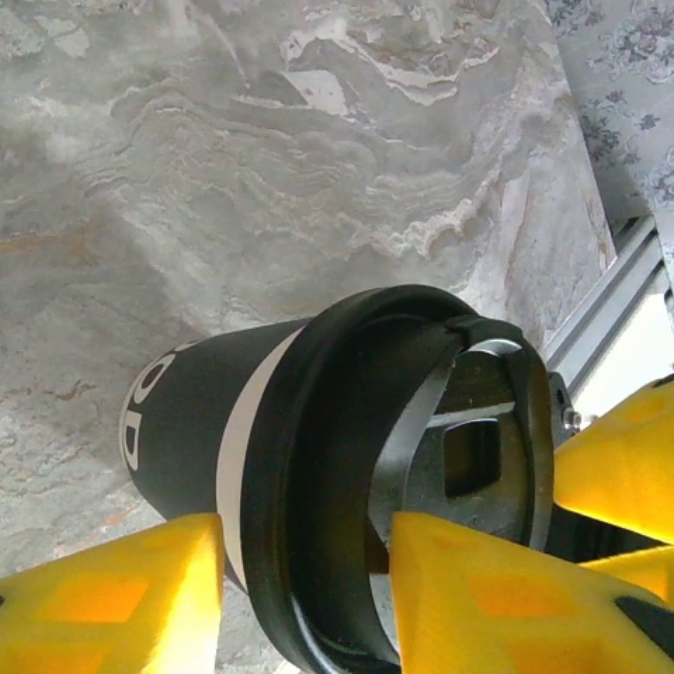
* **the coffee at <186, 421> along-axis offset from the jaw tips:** 4.7 cm
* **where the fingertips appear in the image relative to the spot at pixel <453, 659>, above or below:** above
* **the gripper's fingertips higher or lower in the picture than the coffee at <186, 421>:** lower
